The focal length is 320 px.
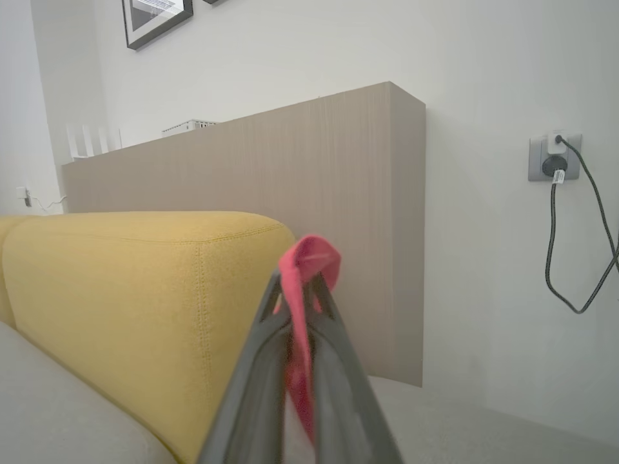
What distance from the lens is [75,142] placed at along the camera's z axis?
1.370 meters

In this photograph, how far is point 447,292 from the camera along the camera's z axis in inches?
31.92

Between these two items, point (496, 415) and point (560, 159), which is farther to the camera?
point (560, 159)

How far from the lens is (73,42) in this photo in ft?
4.634

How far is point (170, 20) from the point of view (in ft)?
3.827

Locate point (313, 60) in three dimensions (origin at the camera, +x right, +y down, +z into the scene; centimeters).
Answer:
(0.9, -49.1, 91.6)

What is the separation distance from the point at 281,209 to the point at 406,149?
0.962ft

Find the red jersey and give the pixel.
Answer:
(313,256)

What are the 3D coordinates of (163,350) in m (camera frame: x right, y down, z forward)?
(-0.233, 0.190, 0.481)

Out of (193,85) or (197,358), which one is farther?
(193,85)

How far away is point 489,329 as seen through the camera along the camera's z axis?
0.772 metres

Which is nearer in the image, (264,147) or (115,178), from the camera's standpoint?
(264,147)

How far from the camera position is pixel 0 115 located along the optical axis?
5.548 feet

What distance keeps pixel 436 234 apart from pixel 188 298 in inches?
24.22

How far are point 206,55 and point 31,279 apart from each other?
928 mm

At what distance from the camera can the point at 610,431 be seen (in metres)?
0.666

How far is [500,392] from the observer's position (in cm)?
77.8

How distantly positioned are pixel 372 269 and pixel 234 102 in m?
0.798
